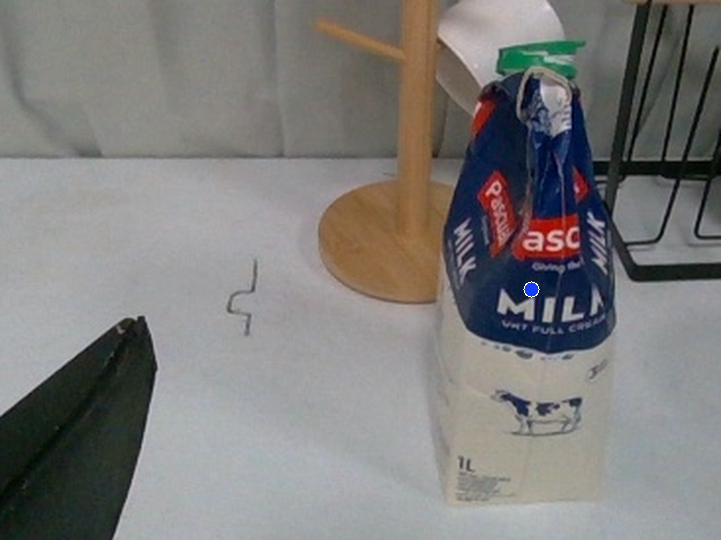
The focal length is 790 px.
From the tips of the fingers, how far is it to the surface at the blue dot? 20.0 centimeters
